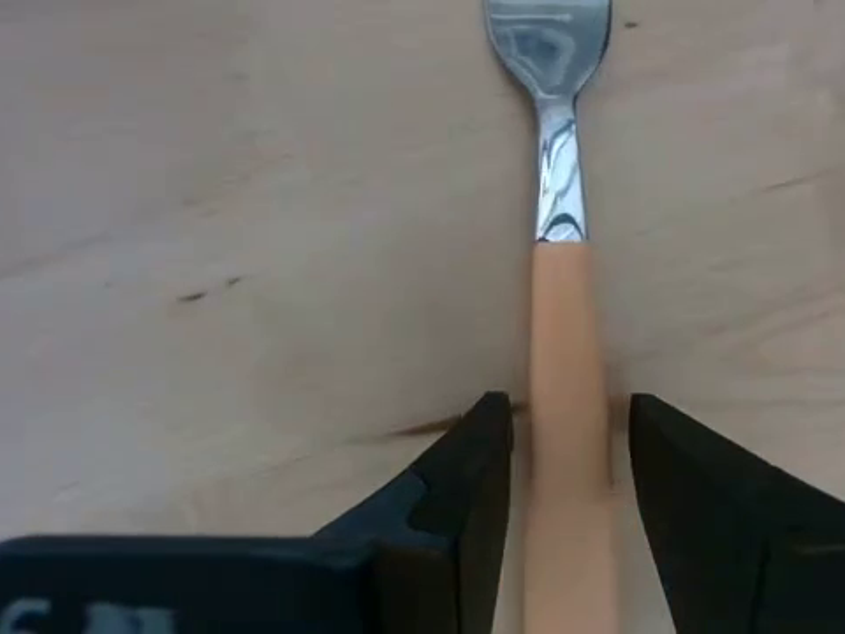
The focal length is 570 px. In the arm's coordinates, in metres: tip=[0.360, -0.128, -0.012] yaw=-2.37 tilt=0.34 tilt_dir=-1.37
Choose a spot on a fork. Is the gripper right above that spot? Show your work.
Fork: pixel (567, 317)
Going straight down, the gripper lands at: (561, 422)
Error right in the image ≈ 0.000 m
Error up in the image ≈ 0.021 m
Image right, in the arm's axes = (cos(yaw), sin(yaw)) = (cos(-2.37), sin(-2.37)) = (-0.717, -0.697)
Image up, in the arm's axes = (-sin(yaw), cos(yaw)) = (0.697, -0.717)
Move = error right * image right + error up * image up = 0.000 * (-0.717, -0.697) + 0.021 * (0.697, -0.717) = (0.015, -0.015) m
Goal = tip + move = (0.360, -0.128) + (0.015, -0.015) = (0.375, -0.143) m
Distance to move = sqrt(0.015^2 + (-0.015)^2) = 0.021 m
Lined up (within 0.02 m)? 0.021 >= 0.02, so no
